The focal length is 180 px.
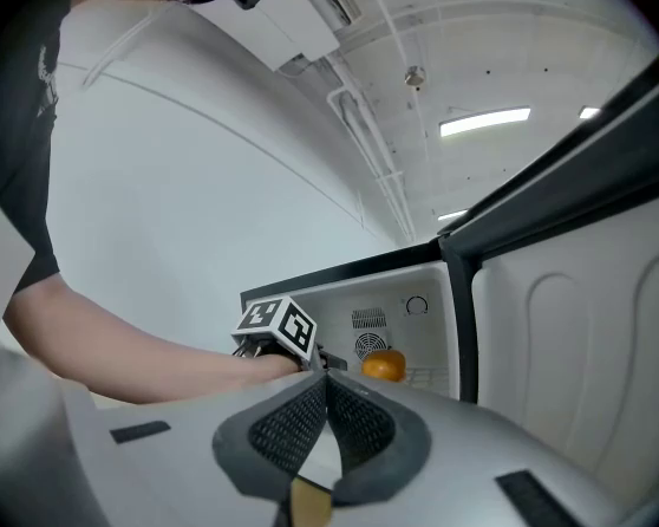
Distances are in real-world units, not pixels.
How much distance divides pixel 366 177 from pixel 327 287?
309.7 cm

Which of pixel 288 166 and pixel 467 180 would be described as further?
pixel 467 180

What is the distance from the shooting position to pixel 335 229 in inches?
60.52

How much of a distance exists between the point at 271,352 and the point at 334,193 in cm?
169.9

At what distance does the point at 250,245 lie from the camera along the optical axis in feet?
2.44

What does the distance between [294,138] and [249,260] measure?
1.12 m

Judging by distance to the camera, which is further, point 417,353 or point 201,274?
point 201,274

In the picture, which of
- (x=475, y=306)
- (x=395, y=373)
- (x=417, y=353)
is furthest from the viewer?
(x=417, y=353)

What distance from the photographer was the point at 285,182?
1.06 m

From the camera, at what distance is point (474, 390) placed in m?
0.09

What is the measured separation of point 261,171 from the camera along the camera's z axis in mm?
897

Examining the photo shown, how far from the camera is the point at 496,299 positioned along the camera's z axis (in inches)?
3.19

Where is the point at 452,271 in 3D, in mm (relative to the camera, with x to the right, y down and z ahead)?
(97, 5, 123)

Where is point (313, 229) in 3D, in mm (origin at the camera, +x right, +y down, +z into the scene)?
(-110, -234, 1225)

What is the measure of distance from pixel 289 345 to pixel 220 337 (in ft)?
1.64

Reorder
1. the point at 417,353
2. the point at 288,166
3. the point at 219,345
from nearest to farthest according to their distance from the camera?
the point at 417,353 → the point at 219,345 → the point at 288,166

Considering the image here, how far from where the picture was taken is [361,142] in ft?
5.37

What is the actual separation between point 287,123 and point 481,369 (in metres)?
1.70

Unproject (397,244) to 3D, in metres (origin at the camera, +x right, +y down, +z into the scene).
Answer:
(1.671, -0.496, 4.241)

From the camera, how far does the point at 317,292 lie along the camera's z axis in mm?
259

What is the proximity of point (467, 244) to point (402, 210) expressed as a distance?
3.52 metres

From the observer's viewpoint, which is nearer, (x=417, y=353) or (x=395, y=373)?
(x=395, y=373)

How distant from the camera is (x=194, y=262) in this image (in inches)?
20.32
